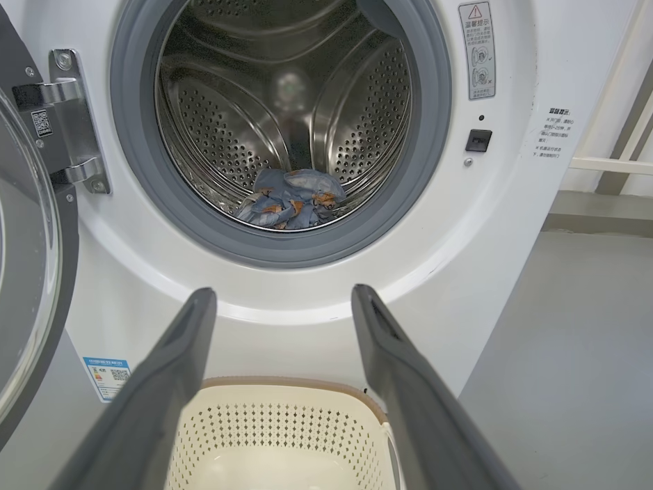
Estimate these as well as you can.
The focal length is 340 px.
Find the depth of the basket @ 280,412. Roughly is fine. Reply in plain English. Answer: About 48 cm.
For this image, determine the depth of the clothes @ 291,199. Roughly is fine. Reply in plain English. Answer: Somewhere near 54 cm.
Give me the depth of the drum @ 224,112. Roughly is fine. Reply in plain English. Answer: Maybe 57 cm.
